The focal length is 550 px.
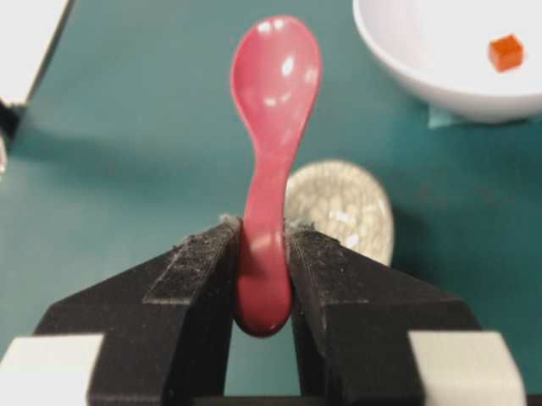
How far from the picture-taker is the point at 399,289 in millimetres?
94

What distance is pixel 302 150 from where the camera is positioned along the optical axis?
0.350 metres

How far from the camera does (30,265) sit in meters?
0.353

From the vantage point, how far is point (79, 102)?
0.429m

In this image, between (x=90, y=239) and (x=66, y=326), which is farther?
(x=90, y=239)

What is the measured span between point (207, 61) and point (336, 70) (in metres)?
0.101

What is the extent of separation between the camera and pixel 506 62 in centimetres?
32.0

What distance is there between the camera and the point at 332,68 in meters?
0.382

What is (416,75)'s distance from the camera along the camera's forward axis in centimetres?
26.6

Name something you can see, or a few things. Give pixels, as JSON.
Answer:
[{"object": "spoon", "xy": [272, 127]}]

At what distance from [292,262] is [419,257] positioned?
0.177 meters

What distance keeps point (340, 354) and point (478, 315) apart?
0.713 ft

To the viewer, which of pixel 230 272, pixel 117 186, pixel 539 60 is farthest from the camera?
pixel 117 186

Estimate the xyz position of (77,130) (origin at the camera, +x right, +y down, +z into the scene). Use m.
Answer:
(-0.142, -0.060, 0.412)

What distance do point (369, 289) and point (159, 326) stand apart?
0.036 meters

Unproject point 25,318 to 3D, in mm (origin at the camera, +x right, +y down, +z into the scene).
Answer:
(-146, 65, 332)

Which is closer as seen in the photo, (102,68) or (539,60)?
(539,60)

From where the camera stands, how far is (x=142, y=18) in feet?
1.542
